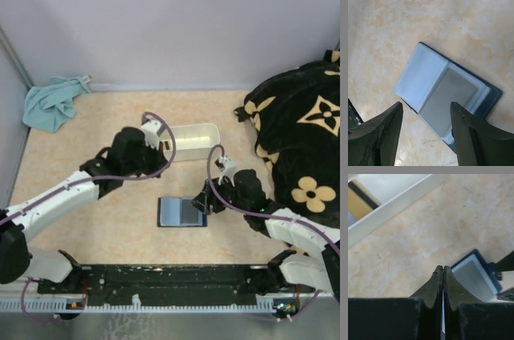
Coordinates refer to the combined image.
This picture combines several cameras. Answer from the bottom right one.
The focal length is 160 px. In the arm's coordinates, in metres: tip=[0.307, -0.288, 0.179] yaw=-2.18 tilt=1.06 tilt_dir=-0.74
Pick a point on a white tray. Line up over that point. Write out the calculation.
White tray: at (394, 206)
Going straight down, the gripper lands at: (423, 274)
Error right in the image ≈ -0.056 m
Error up in the image ≈ 0.103 m
Image right, in the arm's axes = (cos(yaw), sin(yaw)) = (cos(-2.18), sin(-2.18)) = (-0.572, -0.820)
Image up, in the arm's axes = (-sin(yaw), cos(yaw)) = (0.820, -0.572)
Move = error right × image right + error up × image up = -0.056 × (-0.572, -0.820) + 0.103 × (0.820, -0.572) = (0.116, -0.013) m
Target = tip + move = (0.307, -0.288) + (0.116, -0.013) = (0.423, -0.301) m
Length of the move = √(0.116² + (-0.013)²) = 0.117 m
Lined up to begin with (within 0.02 m)? 0.117 ≥ 0.02, so no
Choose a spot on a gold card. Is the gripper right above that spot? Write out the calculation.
Gold card: at (354, 200)
Going straight down, the gripper lands at: (423, 274)
Error right in the image ≈ -0.126 m
Error up in the image ≈ 0.124 m
Image right, in the arm's axes = (cos(yaw), sin(yaw)) = (cos(-2.18), sin(-2.18)) = (-0.572, -0.820)
Image up, in the arm's axes = (-sin(yaw), cos(yaw)) = (0.820, -0.572)
Move = error right × image right + error up × image up = -0.126 × (-0.572, -0.820) + 0.124 × (0.820, -0.572) = (0.174, 0.032) m
Target = tip + move = (0.307, -0.288) + (0.174, 0.032) = (0.481, -0.256) m
Length of the move = √(0.174² + 0.032²) = 0.177 m
Lined up (within 0.02 m)? 0.177 ≥ 0.02, so no
